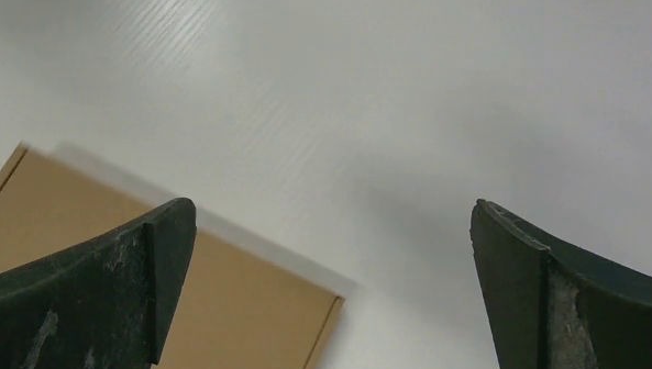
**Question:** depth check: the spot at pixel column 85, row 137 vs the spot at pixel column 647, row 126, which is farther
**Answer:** My answer is the spot at pixel column 647, row 126.

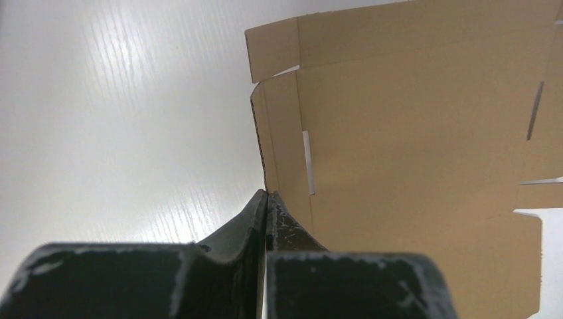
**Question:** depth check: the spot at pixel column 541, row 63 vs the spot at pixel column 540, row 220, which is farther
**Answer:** My answer is the spot at pixel column 540, row 220.

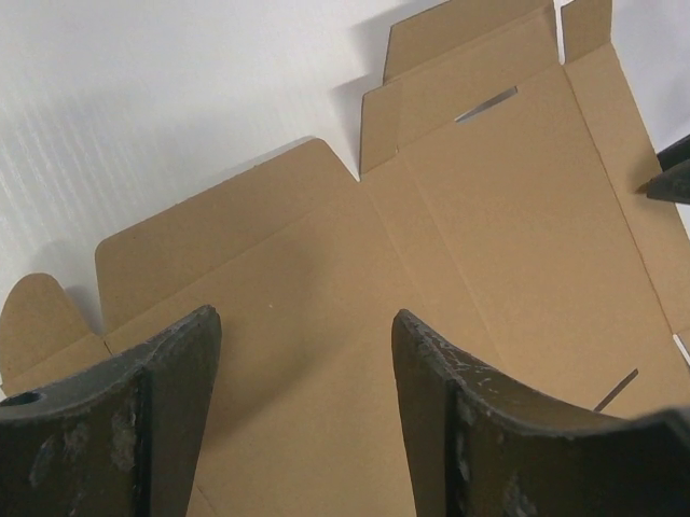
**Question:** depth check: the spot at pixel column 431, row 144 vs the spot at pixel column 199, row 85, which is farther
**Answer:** My answer is the spot at pixel column 431, row 144.

